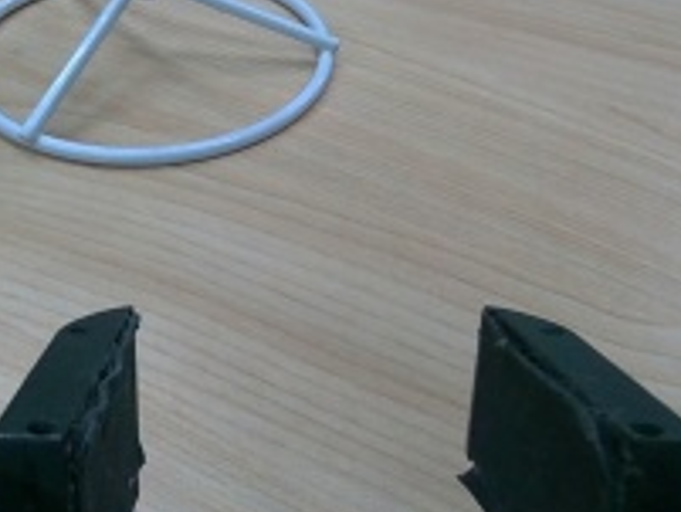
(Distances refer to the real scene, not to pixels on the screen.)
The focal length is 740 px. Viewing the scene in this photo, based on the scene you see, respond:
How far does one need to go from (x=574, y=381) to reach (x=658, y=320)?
0.432 feet

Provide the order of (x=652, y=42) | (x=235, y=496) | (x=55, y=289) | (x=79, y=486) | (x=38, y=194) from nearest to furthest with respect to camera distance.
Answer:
(x=79, y=486), (x=235, y=496), (x=55, y=289), (x=38, y=194), (x=652, y=42)

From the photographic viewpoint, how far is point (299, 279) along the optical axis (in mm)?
198

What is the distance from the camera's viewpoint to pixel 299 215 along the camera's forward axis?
21.7 cm

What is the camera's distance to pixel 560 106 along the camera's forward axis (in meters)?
0.270

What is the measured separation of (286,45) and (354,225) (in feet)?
0.328

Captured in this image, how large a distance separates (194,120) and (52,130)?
0.153 ft

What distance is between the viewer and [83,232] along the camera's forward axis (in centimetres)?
20.2

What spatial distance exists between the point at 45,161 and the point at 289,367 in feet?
0.354

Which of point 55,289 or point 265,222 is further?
point 265,222

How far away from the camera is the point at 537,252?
0.709 feet

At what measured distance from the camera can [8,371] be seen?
16.6cm

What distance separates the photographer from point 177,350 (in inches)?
6.95

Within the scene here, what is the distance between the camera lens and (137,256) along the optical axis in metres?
0.198

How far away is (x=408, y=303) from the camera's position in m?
0.197

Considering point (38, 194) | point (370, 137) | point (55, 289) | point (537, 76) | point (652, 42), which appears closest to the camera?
point (55, 289)

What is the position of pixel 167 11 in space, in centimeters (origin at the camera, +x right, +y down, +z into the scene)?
(-6.9, -9.7, 29.5)

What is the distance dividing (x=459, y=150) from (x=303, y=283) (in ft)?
0.260

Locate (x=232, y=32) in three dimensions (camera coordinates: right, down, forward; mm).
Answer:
(-42, -86, 287)

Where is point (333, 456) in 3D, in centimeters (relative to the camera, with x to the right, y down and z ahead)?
(-0.2, 4.4, 16.1)

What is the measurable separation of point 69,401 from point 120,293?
120 mm

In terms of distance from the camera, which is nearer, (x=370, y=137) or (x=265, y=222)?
(x=265, y=222)

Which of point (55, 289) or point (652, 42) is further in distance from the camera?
point (652, 42)
